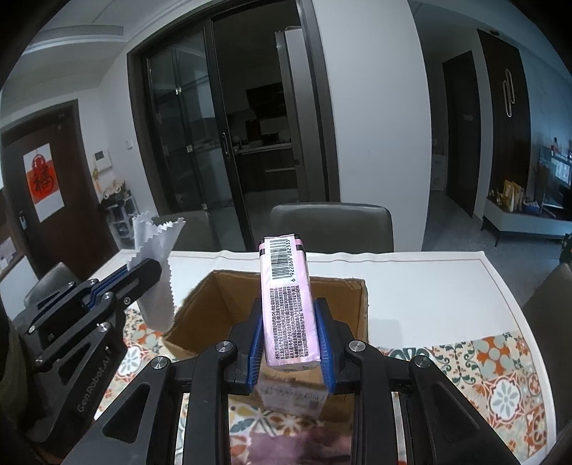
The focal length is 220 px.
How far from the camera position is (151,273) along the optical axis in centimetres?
12.8

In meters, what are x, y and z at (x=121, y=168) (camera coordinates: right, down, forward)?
(-1.614, -0.750, 1.564)

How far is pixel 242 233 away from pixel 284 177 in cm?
179.7

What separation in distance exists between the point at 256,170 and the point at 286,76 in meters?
2.191

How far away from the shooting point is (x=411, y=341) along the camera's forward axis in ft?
1.041

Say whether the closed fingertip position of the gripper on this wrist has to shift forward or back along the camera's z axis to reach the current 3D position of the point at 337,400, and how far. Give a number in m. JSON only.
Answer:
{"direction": "forward", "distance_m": 0.038}

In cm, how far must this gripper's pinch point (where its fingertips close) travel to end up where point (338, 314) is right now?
19.4

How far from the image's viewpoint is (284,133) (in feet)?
10.462

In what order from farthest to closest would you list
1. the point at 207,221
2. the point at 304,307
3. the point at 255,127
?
the point at 255,127, the point at 207,221, the point at 304,307

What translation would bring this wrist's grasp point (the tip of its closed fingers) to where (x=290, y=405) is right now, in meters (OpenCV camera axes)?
(0.000, 0.146, 0.077)

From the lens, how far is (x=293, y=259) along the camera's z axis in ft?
0.398

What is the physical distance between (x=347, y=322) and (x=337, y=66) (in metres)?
1.260

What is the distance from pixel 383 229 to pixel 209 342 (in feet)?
1.605

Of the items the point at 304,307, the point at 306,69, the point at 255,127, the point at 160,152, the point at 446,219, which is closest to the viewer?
the point at 304,307

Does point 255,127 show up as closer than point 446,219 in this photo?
No

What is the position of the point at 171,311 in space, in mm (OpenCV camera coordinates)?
(-99, 55, 162)

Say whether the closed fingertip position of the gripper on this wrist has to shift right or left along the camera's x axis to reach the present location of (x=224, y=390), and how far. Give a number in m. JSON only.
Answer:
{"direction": "left", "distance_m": 0.023}

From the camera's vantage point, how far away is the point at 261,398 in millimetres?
216

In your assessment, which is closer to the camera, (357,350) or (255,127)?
(357,350)

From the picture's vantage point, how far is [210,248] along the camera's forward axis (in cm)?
71.5

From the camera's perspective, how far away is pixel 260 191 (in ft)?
11.371

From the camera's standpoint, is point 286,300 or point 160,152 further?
point 160,152

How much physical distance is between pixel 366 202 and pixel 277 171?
7.273ft

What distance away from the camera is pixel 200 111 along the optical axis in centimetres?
129.1

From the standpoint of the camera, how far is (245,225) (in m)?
1.717

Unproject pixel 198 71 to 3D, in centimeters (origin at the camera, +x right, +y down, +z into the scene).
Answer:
(-65.3, -125.7, 110.9)

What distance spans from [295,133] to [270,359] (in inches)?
61.09
